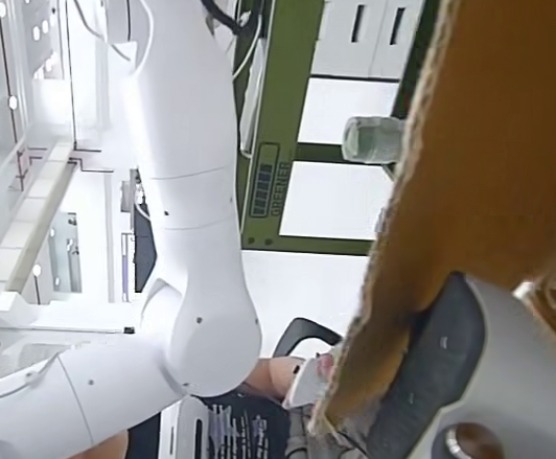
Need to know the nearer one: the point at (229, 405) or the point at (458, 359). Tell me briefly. The point at (458, 359), it seems.
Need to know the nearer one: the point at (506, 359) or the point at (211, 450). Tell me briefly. The point at (506, 359), it seems.
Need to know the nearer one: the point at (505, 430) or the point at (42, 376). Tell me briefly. The point at (505, 430), it seems.
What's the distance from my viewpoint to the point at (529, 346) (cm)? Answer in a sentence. It's roughly 8.7 centimetres from the lens.
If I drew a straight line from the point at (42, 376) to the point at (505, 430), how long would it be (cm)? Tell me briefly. About 41.0 centimetres, straight-line.
